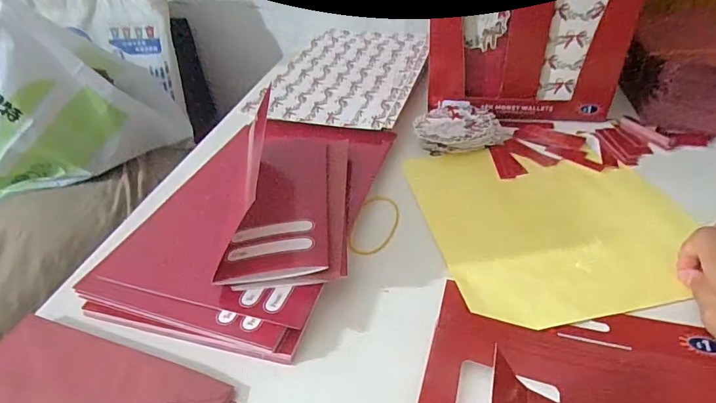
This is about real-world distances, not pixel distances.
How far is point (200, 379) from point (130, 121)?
502 millimetres

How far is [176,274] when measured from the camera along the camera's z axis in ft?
1.19

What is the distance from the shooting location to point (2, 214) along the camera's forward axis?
2.077 ft

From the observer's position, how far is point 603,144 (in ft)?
1.55

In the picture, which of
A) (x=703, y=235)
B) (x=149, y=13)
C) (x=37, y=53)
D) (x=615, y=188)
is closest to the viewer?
(x=703, y=235)

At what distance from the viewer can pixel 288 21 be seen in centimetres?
80.3

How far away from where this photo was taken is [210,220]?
0.41 m

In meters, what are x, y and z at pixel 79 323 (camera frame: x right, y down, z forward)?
(-0.205, 0.090, 0.334)

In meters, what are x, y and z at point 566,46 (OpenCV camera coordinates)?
(0.216, -0.160, 0.470)

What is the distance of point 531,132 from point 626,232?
0.552 feet

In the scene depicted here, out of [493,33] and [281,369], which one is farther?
[493,33]

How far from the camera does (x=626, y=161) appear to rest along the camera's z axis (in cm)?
45.0

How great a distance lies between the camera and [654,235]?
363 millimetres

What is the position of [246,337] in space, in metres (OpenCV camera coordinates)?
(-0.076, 0.093, 0.309)

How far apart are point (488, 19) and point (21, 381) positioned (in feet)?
1.63

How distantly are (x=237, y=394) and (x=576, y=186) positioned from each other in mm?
339

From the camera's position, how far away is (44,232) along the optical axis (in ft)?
1.95

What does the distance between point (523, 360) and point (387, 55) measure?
469mm

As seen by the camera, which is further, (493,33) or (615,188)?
(493,33)

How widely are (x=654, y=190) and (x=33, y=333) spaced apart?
1.690ft

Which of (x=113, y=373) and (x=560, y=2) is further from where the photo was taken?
(x=560, y=2)

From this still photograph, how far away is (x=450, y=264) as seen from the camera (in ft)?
1.18

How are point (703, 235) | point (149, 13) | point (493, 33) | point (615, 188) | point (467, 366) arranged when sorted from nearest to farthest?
point (467, 366) → point (703, 235) → point (615, 188) → point (493, 33) → point (149, 13)
